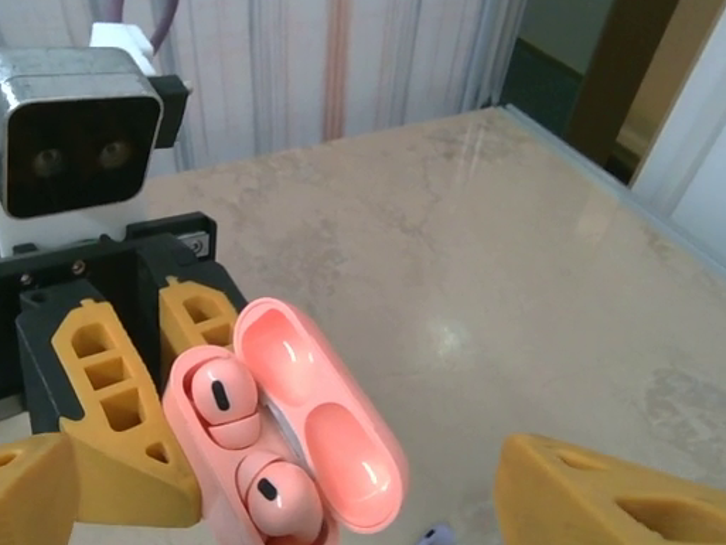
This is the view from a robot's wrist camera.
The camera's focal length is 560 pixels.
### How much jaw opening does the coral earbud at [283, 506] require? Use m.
0.015 meters

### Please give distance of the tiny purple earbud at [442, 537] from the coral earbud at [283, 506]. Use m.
0.310 meters

